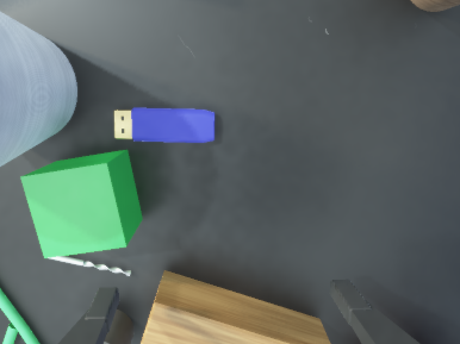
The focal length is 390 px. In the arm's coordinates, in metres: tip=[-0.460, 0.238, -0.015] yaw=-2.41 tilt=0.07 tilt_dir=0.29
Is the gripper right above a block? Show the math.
Block: at (237, 339)
Spot straight below the gripper: (223, 247)
Offset right in the image ≈ 0.006 m
Offset up in the image ≈ -0.034 m
Image right, in the arm's axes = (cos(yaw), sin(yaw)) = (cos(-2.41), sin(-2.41)) = (-0.744, -0.668)
Image up, in the arm's axes = (-sin(yaw), cos(yaw)) = (0.668, -0.744)
Move = offset right × image right + offset up × image up = 0.006 × (-0.744, -0.668) + (-0.034) × (0.668, -0.744) = (-0.027, 0.021) m
Target = tip + move = (-0.460, 0.238) + (-0.027, 0.021) = (-0.487, 0.259) m
Distance to move = √((-0.027)² + 0.021²) = 0.034 m
Lined up (within 0.02 m)? 0.034 ≥ 0.02, so no
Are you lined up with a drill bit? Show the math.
Drill bit: at (89, 264)
Spot straight below the gripper: (223, 247)
Offset right in the image ≈ -0.077 m
Offset up in the image ≈ -0.009 m
Image right, in the arm's axes = (cos(yaw), sin(yaw)) = (cos(-2.41), sin(-2.41)) = (-0.744, -0.668)
Image up, in the arm's axes = (-sin(yaw), cos(yaw)) = (0.668, -0.744)
Move = offset right × image right + offset up × image up = -0.077 × (-0.744, -0.668) + (-0.009) × (0.668, -0.744) = (0.051, 0.058) m
Target = tip + move = (-0.460, 0.238) + (0.051, 0.058) = (-0.409, 0.296) m
Distance to move = √(0.051² + 0.058²) = 0.077 m
Lined up (within 0.02 m)? 0.077 ≥ 0.02, so no
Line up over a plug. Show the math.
Plug: at (165, 125)
Spot straight below the gripper: (223, 247)
Offset right in the image ≈ -0.028 m
Offset up in the image ≈ 0.069 m
Image right, in the arm's axes = (cos(yaw), sin(yaw)) = (cos(-2.41), sin(-2.41)) = (-0.744, -0.668)
Image up, in the arm's axes = (-sin(yaw), cos(yaw)) = (0.668, -0.744)
Move = offset right × image right + offset up × image up = -0.028 × (-0.744, -0.668) + 0.069 × (0.668, -0.744) = (0.067, -0.033) m
Target = tip + move = (-0.460, 0.238) + (0.067, -0.033) = (-0.393, 0.205) m
Distance to move = √(0.067² + (-0.033)²) = 0.075 m
Lined up already (within 0.02 m)? 0.075 ≥ 0.02, so no
